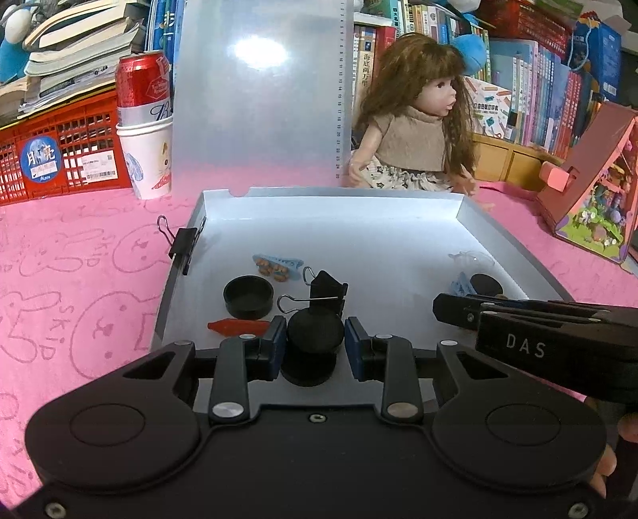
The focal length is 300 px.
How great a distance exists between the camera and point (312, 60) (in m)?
0.31

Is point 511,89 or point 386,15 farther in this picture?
point 511,89

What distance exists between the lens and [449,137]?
344 millimetres

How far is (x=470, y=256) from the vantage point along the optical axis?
0.27 m

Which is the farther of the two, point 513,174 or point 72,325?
point 513,174

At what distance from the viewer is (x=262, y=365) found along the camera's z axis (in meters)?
0.10

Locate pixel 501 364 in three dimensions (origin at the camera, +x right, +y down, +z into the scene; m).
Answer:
(0.055, 0.034, 0.072)

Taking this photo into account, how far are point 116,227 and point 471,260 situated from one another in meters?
0.37

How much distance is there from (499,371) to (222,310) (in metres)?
0.17

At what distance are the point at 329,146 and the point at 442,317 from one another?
24.7cm

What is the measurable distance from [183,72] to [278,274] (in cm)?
27.9

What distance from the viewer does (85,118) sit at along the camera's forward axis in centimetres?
28.2

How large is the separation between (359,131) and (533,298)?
28.5cm

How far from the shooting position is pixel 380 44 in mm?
341

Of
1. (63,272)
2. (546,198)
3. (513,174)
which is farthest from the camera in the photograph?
(513,174)

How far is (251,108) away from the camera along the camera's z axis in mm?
320

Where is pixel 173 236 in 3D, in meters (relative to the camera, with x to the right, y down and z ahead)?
(-0.136, -0.014, 0.258)

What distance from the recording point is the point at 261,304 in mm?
186

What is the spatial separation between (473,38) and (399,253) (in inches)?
15.63

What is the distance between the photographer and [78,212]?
28.7 centimetres

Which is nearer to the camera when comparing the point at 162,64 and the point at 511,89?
the point at 162,64

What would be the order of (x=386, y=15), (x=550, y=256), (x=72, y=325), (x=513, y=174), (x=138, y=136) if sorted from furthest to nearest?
(x=513, y=174)
(x=386, y=15)
(x=550, y=256)
(x=138, y=136)
(x=72, y=325)

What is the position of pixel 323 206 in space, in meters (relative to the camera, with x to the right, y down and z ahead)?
(0.006, -0.045, 0.294)
